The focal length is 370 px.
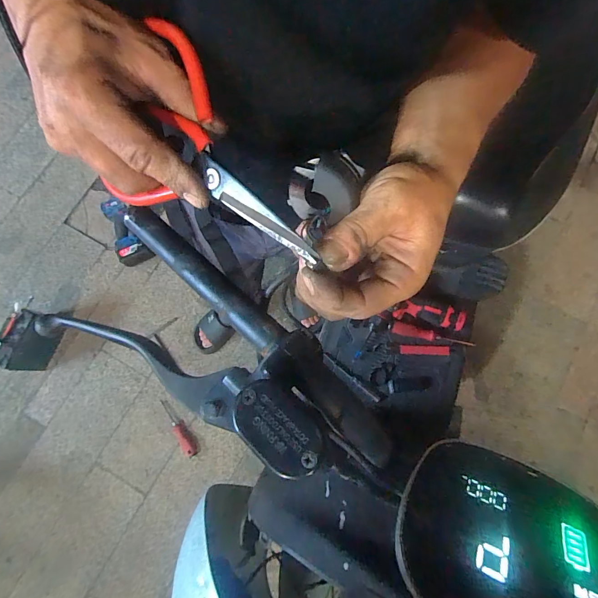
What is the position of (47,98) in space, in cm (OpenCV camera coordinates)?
(-13.2, -10.5, 19.0)

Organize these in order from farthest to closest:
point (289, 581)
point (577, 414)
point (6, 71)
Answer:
point (6, 71), point (577, 414), point (289, 581)

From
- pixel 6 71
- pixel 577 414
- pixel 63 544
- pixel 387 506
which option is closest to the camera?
pixel 387 506

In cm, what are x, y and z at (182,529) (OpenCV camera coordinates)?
(-33.0, 65.0, 105.3)

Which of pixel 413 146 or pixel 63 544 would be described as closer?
pixel 413 146

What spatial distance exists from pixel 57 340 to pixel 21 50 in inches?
44.96

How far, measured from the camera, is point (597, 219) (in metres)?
1.258

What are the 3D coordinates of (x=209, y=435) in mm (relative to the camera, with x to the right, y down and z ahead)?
(-272, 412, 1122)

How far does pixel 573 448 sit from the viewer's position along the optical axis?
117.1 cm

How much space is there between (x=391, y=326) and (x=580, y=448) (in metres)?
0.854

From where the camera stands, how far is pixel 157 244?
0.260 meters

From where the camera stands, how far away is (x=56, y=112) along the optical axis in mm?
191

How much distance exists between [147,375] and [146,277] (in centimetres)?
32.7

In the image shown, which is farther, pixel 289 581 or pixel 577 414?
pixel 577 414

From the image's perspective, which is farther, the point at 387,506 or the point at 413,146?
the point at 387,506

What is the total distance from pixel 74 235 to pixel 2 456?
2.337 ft

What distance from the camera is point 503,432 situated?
3.750ft

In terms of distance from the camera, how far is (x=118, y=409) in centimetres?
113.5

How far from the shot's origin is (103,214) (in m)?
1.267

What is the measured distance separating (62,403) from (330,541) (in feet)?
3.581

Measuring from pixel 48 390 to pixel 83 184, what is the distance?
721 millimetres

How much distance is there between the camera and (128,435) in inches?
44.16

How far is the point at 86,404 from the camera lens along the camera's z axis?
112.5 centimetres
